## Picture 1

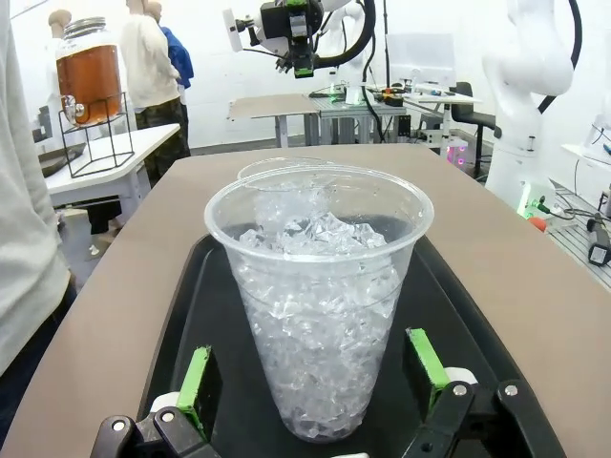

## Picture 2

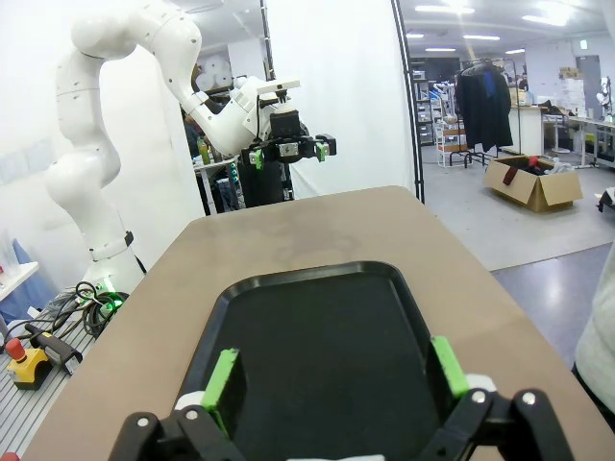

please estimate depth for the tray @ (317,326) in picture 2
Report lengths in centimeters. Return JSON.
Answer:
{"answer_cm": 41.3}
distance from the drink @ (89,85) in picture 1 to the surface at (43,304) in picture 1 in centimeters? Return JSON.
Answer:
{"answer_cm": 53.7}
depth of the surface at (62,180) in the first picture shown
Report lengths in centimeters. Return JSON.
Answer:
{"answer_cm": 70.2}
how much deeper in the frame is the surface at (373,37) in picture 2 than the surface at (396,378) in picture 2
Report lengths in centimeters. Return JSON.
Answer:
{"answer_cm": 170.6}
